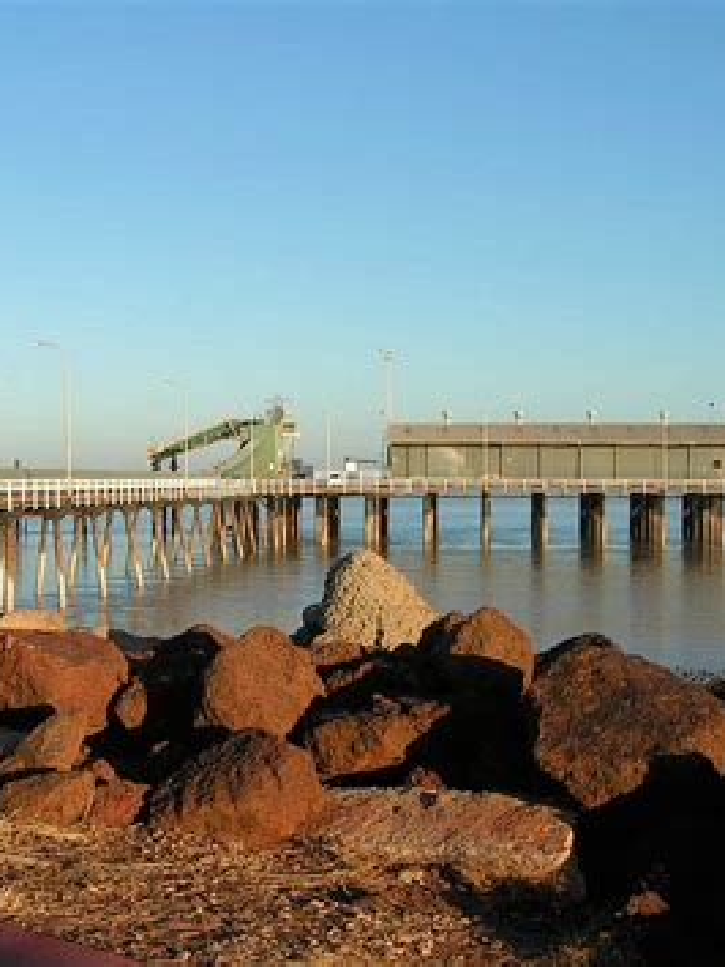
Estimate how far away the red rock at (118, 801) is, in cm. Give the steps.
Endpoints: (91, 804), (144, 804)
Actual size ≈ 27.7 cm
Size in pixels = 144 − 91 = 53 px
Focal length ≈ 1480 px
Distance = focal length × actual size ÷ size in pixels = 1480 × 27.7 ÷ 53 = 773.5 cm
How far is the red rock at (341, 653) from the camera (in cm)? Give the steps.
Endpoints: (309, 651), (366, 651)
Actual size ≈ 40.7 cm
Size in pixels = 366 − 309 = 57 px
Distance = focal length × actual size ÷ size in pixels = 1480 × 40.7 ÷ 57 = 1056.8 cm
